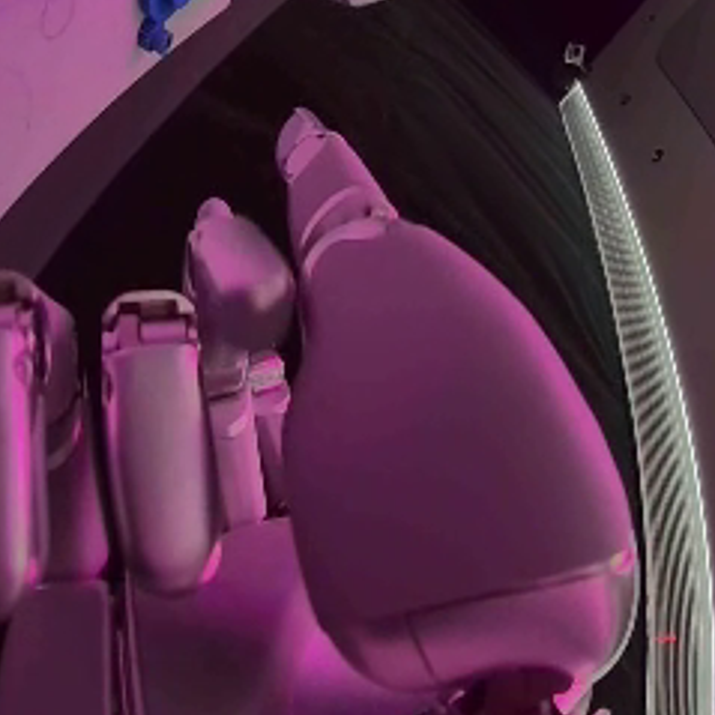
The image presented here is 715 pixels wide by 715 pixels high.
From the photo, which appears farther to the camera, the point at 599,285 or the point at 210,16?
the point at 599,285

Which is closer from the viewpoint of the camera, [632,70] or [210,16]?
[210,16]

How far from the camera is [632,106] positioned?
207.3cm

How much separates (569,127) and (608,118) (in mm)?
387

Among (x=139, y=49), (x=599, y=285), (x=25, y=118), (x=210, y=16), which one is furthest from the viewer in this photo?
(x=599, y=285)

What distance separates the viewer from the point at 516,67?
7.887 ft

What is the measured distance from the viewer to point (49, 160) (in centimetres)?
19.7

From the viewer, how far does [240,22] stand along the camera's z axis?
440mm

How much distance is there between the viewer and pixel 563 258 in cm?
167.8

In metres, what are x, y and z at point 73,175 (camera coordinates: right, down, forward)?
(-0.214, -0.104, 0.242)

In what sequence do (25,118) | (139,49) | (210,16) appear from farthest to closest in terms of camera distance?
(210,16) > (139,49) > (25,118)

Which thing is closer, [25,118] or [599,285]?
[25,118]

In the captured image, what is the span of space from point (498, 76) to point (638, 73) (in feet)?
3.611

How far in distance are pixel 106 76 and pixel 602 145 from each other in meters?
2.929

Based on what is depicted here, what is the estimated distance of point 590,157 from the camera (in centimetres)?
239.2

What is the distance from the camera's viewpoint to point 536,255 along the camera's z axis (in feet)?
4.879

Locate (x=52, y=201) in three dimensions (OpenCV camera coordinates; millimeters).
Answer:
(-220, -83, 229)

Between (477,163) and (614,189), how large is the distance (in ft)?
4.629

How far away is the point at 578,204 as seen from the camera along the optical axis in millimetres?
2167

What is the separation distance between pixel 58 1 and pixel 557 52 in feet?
10.890

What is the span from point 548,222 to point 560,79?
5.540ft

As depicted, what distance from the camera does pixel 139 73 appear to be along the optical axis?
24.8cm

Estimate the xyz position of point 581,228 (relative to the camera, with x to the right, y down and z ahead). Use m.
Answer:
(1.277, -0.540, 2.036)
